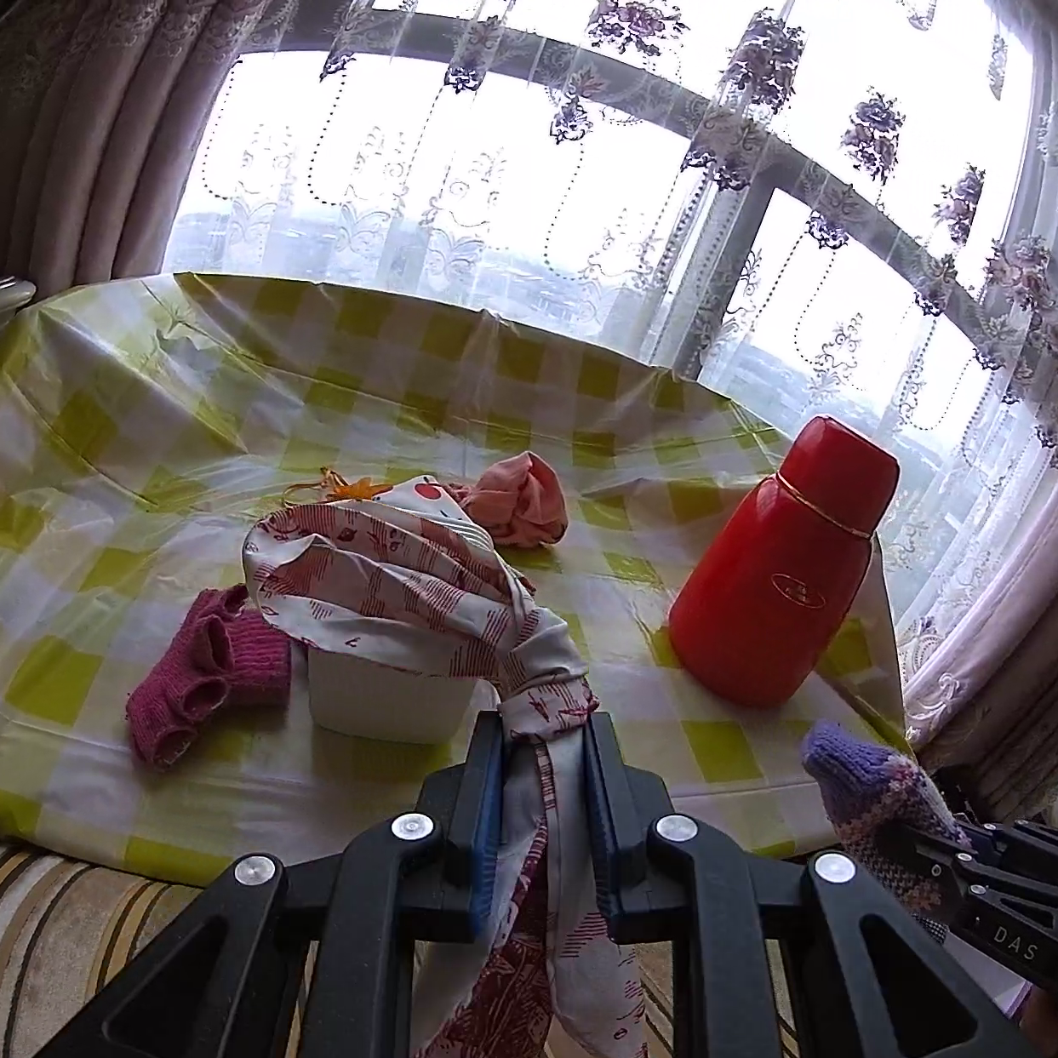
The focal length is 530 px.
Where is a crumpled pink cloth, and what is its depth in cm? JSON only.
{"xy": [528, 498], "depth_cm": 44.8}
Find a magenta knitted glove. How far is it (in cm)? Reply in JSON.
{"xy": [204, 672], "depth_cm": 22.8}
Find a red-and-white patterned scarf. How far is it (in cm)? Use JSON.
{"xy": [413, 579], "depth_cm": 12.1}
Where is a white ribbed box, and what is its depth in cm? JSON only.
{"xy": [387, 694], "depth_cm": 24.9}
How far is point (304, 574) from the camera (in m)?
0.12
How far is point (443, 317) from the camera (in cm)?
59.2
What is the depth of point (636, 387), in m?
0.69
